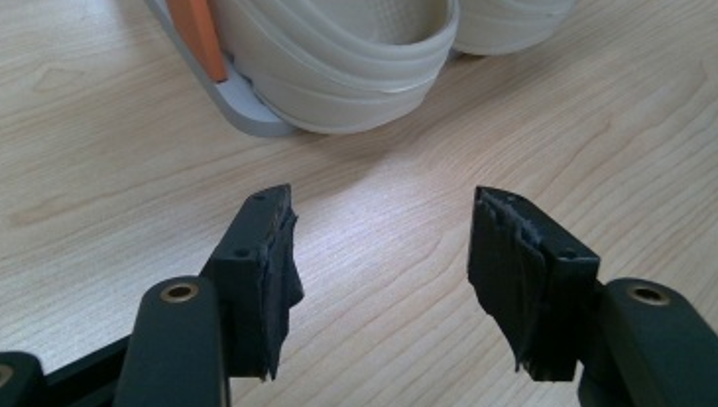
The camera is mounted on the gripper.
(1) Compute the depth of the beige slippers @ 347,46 in camera coordinates. (Unit: inches)
Solution: 6.1 inches.
(2) Tell me the distance from the viewpoint to pixel 522,183. (Unit: inches)
Solution: 9.2 inches.
(3) What's the range from the camera to pixel 311,107? (Unit: inches)
Solution: 6.9 inches.
